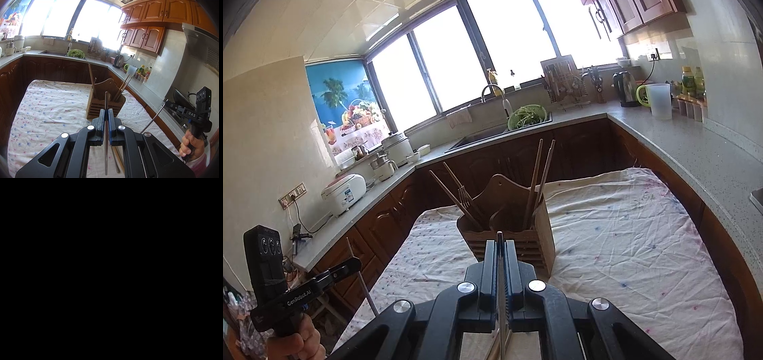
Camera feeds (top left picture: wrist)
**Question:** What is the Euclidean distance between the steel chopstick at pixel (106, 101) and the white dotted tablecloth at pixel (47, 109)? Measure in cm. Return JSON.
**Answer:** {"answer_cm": 31.3}

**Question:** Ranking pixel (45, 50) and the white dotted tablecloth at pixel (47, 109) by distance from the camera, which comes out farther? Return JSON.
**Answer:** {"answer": "pixel (45, 50)"}

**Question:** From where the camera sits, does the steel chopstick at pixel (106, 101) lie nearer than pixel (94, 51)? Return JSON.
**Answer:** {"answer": true}

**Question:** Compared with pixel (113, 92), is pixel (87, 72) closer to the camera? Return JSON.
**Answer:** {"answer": false}

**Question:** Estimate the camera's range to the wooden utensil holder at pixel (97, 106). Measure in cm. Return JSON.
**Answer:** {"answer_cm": 33.4}

